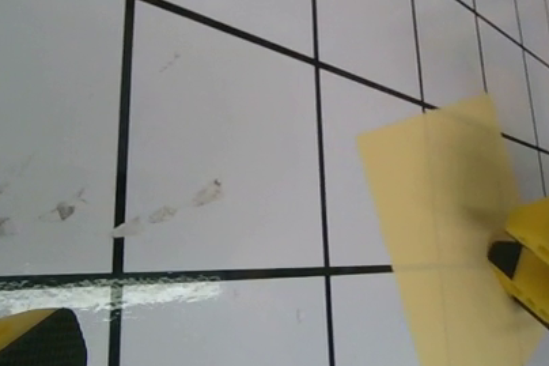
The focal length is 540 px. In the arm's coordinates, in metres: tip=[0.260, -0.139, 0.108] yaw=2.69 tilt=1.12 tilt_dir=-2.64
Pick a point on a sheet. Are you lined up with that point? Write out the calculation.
Sheet: pixel (445, 231)
Going straight down, the gripper lands at: (72, 337)
Error right in the image ≈ 0.217 m
Error up in the image ≈ 0.064 m
Image right, in the arm's axes = (cos(yaw), sin(yaw)) = (cos(2.69), sin(2.69)) = (-0.900, 0.436)
Image up, in the arm's axes = (-sin(yaw), cos(yaw)) = (-0.436, -0.900)
Move = error right × image right + error up × image up = 0.217 × (-0.900, 0.436) + 0.064 × (-0.436, -0.900) = (-0.223, 0.037) m
Goal = tip + move = (0.260, -0.139) + (-0.223, 0.037) = (0.037, -0.102) m
Length of the move = √((-0.223)² + 0.037²) = 0.226 m
Lined up (within 0.02 m)? 0.226 ≥ 0.02, so no
